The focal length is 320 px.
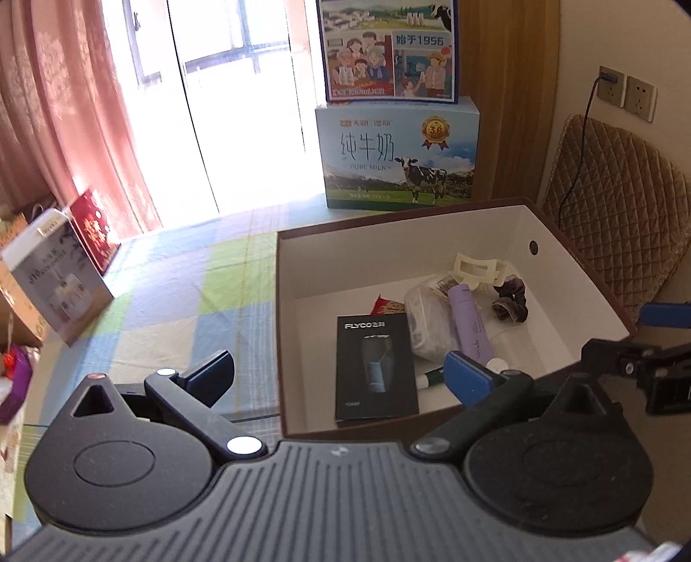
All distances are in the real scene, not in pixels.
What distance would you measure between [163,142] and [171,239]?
106.4cm

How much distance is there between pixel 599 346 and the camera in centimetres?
13.5

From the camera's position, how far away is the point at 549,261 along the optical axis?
14.23 inches

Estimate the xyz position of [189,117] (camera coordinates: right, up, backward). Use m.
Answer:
(-0.745, 0.787, -1.345)

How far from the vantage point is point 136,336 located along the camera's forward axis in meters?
0.42

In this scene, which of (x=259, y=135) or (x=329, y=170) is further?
(x=259, y=135)

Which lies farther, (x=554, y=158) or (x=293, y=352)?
(x=554, y=158)

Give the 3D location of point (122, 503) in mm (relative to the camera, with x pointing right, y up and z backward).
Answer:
(-38, -40, -36)

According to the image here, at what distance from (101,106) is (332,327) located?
4.678 ft

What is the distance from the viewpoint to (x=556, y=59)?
0.56 m

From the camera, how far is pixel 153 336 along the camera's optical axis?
424 millimetres

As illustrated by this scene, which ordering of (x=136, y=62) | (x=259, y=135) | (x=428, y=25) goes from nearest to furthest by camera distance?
(x=428, y=25)
(x=136, y=62)
(x=259, y=135)

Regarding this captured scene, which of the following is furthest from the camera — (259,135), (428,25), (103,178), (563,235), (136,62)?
(259,135)

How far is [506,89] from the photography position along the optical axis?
60.0 cm

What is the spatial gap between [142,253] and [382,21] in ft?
2.06

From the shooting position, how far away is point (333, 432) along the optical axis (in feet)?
0.66

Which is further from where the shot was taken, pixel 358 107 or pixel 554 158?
pixel 554 158

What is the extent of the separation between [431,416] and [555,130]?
0.88 m

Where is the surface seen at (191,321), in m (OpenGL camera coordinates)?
(-0.220, -0.069, -0.443)

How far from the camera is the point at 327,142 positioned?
0.53 m

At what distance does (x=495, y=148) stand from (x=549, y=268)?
0.48 metres

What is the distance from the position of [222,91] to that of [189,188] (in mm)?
555

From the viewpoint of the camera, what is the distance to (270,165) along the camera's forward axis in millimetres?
1667
